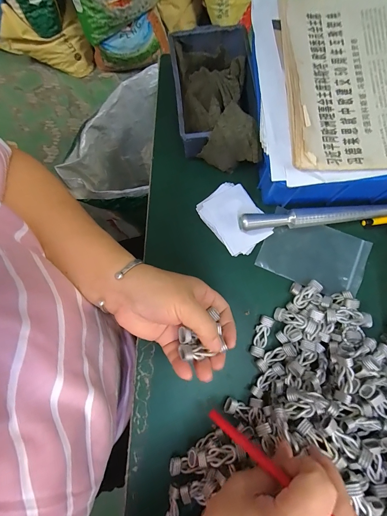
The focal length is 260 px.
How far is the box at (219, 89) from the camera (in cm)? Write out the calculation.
Opposite edges: (209, 25), (227, 172)
Actual size ≈ 17.9 cm
Size in the image = √((227 − 209)² + (172 − 25)²) = 148 px
Depth = focal length × actual size / size in the image = 260 × 17.9 / 148 = 31.4 cm
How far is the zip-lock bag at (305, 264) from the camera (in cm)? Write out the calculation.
Opposite edges: (263, 241), (363, 278)
Actual size ≈ 12.9 cm
Size in the image = √((363 − 263)² + (278 − 241)²) = 107 px
Depth = focal length × actual size / size in the image = 260 × 12.9 / 107 = 31.3 cm
